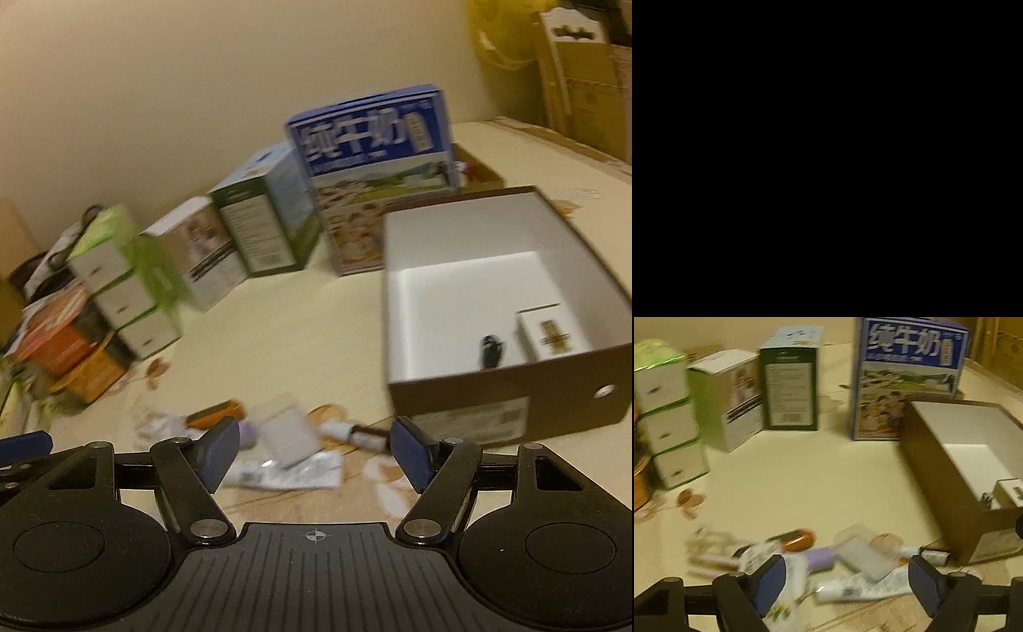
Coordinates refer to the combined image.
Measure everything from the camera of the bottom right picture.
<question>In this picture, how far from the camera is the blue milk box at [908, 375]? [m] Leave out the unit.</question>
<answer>0.572</answer>
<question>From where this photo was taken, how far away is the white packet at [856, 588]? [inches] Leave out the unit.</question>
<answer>14.2</answer>
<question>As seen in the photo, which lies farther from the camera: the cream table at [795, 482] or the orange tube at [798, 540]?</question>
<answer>cream table</answer>
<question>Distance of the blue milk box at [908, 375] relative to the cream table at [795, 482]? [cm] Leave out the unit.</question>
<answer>31.2</answer>
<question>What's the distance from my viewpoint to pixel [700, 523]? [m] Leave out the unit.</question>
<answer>0.466</answer>
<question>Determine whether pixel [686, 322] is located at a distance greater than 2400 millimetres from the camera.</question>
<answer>Nope</answer>
